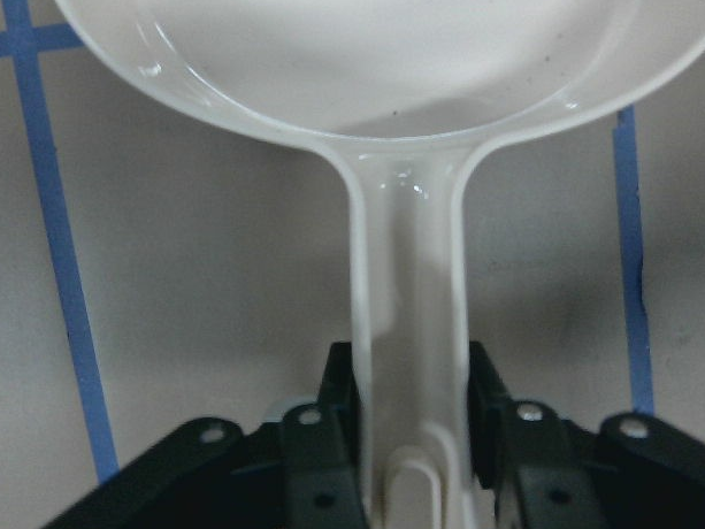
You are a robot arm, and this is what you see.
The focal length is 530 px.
Question: How much distance separates the camera from the spot at [194, 137]? Answer in a sentence.
Answer: The camera is 22.5 cm from the spot at [194, 137].

Question: Between the spot at [406, 145] and the spot at [467, 443], how far is it? Tell me briefly.
Answer: Looks like 8.4 cm.

Question: Checking: how far is the spot at [700, 374] from my camera right now? Answer in a sentence.
Answer: That's 23.2 cm.

Question: Measure how far the spot at [194, 137] and the spot at [700, 374] are from each other. Answer in a sentence.
Answer: They're about 24.4 cm apart.

